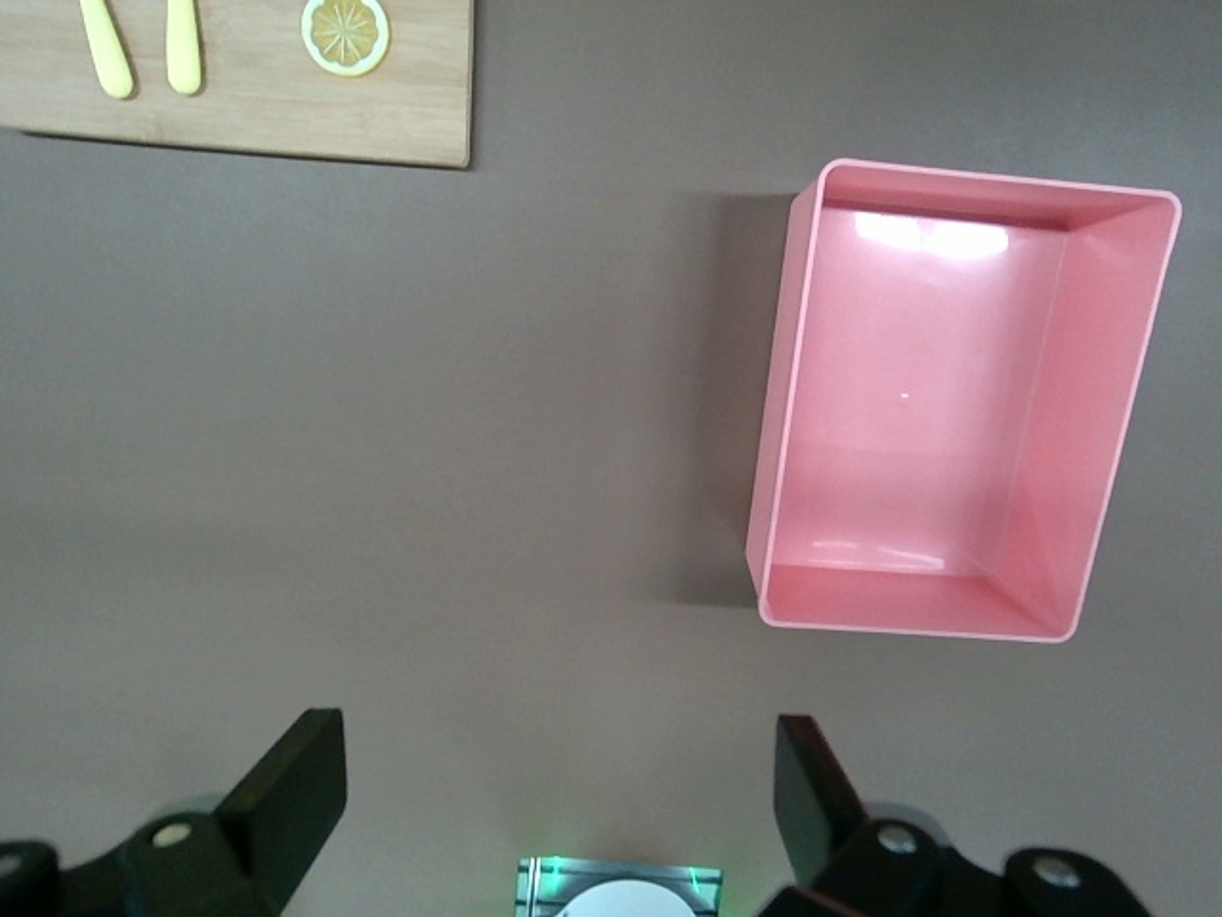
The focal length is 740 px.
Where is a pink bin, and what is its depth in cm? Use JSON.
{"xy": [965, 314], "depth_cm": 58.8}
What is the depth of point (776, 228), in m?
0.569
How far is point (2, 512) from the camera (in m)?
0.606
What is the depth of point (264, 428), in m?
0.595
